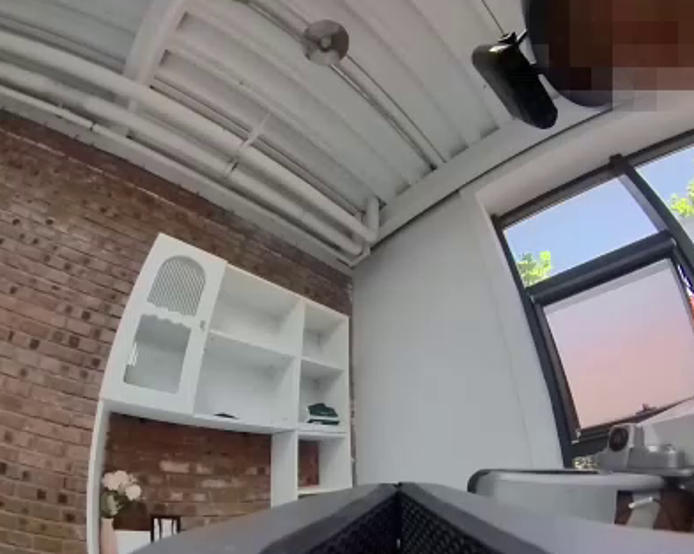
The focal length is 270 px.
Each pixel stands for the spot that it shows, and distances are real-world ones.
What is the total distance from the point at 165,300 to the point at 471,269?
5.008 feet

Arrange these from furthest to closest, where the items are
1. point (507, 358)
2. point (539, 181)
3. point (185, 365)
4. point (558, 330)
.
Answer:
point (539, 181)
point (558, 330)
point (507, 358)
point (185, 365)

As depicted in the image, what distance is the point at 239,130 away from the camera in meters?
1.783

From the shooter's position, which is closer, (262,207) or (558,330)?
(558,330)

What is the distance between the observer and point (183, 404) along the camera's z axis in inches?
31.78

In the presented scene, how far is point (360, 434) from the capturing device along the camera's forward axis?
1472mm

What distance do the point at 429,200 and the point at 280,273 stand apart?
1191mm

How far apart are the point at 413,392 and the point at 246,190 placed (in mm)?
1581

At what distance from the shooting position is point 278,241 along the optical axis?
2.058 m

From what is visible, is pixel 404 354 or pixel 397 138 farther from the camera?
pixel 397 138

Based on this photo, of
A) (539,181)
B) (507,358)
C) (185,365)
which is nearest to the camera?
(185,365)

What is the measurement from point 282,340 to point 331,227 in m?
0.925

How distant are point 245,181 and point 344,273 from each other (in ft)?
3.616

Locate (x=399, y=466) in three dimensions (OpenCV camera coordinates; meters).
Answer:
(0.251, 1.008, 1.166)

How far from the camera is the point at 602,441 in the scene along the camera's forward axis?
70.3 cm

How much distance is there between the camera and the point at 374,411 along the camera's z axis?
1479 millimetres

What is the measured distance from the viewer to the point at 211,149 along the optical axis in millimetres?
1591

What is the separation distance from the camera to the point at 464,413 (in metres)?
1.070

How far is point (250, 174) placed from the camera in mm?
1700

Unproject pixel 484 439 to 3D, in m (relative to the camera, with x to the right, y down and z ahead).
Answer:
(0.608, 0.720, 0.935)

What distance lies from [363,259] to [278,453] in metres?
1.705

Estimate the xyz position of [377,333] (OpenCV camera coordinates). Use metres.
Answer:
(0.209, 0.386, 1.798)

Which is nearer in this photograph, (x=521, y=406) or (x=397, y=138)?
(x=521, y=406)
